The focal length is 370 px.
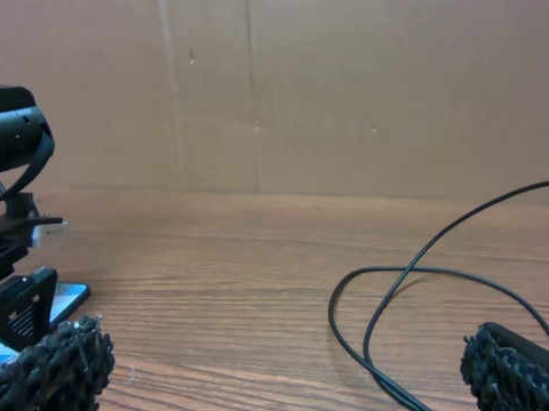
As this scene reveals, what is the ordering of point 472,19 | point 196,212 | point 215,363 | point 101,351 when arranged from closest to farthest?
point 101,351 → point 215,363 → point 472,19 → point 196,212

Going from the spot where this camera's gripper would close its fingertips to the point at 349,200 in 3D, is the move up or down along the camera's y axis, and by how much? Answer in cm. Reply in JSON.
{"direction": "up", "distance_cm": 4.3}

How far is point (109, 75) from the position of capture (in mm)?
631

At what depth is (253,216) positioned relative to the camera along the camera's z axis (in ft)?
1.888

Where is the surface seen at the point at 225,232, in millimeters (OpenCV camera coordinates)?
(-68, 38, 535)

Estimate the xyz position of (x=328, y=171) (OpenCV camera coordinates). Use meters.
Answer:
(0.091, -0.056, 0.615)

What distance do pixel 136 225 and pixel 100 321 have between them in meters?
0.210

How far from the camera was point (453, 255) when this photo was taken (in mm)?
448

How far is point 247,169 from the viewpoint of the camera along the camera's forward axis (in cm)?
64.5

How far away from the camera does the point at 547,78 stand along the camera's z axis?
493 mm

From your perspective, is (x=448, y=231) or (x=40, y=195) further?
(x=40, y=195)

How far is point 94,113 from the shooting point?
665 mm

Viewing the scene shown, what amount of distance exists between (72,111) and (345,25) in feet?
1.609

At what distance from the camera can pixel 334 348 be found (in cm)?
32.8

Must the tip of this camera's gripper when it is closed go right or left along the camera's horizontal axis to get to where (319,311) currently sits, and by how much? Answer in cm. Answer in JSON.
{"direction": "right", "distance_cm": 4.1}

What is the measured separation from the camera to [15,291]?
30.5 centimetres

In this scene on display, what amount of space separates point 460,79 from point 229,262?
1.359 ft

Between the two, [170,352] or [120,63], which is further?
[120,63]

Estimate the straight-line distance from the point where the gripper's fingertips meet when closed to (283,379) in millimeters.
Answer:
234

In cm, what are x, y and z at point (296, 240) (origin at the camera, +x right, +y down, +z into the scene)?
(3.1, 4.7, 50.3)

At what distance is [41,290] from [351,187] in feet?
1.479

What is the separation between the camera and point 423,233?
49.8cm

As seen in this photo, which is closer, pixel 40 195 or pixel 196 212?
pixel 196 212

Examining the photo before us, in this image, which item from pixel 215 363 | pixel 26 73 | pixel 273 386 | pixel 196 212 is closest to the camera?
pixel 273 386

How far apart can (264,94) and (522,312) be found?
17.74 inches

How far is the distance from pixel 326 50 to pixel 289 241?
0.287m

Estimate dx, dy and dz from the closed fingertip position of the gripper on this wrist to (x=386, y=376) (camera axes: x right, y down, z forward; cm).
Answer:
(8.6, 10.4, 20.1)
